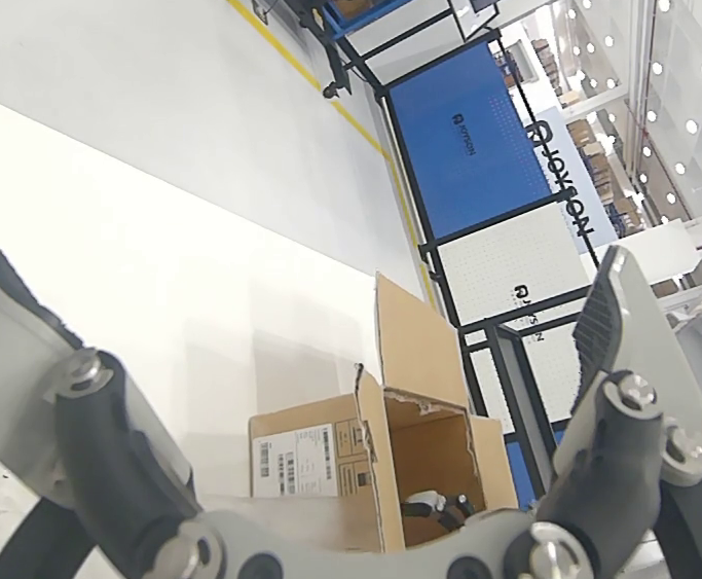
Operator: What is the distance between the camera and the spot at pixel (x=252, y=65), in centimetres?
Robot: 228.0 centimetres
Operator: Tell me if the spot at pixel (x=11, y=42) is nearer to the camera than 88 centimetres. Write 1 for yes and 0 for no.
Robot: 0
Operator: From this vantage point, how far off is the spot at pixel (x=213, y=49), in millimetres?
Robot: 2005 millimetres
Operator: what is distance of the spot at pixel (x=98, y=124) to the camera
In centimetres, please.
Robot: 134.6 centimetres
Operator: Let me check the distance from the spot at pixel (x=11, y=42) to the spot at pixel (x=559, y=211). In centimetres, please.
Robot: 314.3 centimetres
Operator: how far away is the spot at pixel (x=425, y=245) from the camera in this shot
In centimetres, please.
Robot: 364.7 centimetres
